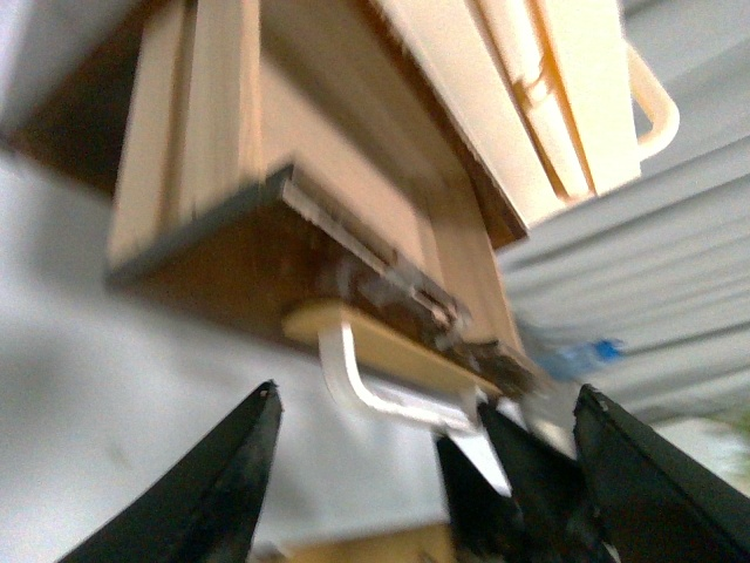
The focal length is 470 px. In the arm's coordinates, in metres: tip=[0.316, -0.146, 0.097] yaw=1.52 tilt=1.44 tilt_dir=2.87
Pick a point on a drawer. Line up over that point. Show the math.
Drawer: pixel (236, 269)
Spot straight below the gripper: left of the picture
Gap right in the picture ≈ -0.020 m (measured parallel to the ground, though from here the point appears right of the landing spot)
Gap up in the picture ≈ 0.043 m
Picture right, in the arm's axes = (cos(yaw), sin(yaw)) = (cos(1.52), sin(1.52)) = (0.051, 0.999)
Picture up, in the arm's axes = (-sin(yaw), cos(yaw)) = (-0.999, 0.051)
Move = gap right * picture right + gap up * picture up = -0.020 * (0.051, 0.999) + 0.043 * (-0.999, 0.051) = (-0.044, -0.018) m
New position = tip + move = (0.316, -0.146) + (-0.044, -0.018) = (0.272, -0.164) m
Length of the move = sqrt((-0.044)^2 + (-0.018)^2) = 0.048 m
Lined up before the move (within 0.02 m)? 0.048 >= 0.02, so no
